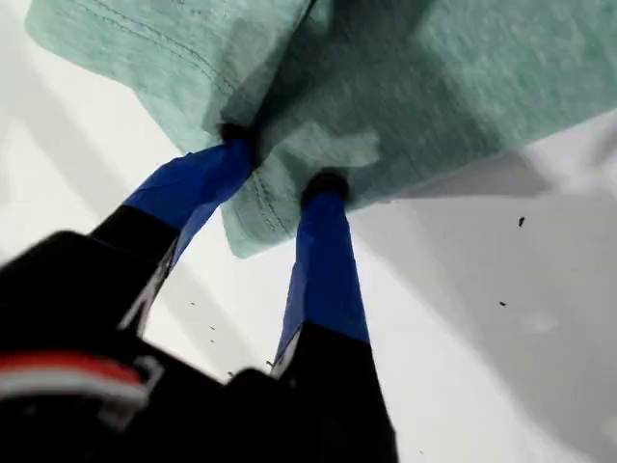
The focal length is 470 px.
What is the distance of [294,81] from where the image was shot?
5.39 inches

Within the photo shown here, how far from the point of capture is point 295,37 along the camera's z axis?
0.430 feet

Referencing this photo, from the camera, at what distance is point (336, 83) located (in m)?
0.131

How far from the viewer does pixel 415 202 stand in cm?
14.8

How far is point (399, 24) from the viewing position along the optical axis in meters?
0.118
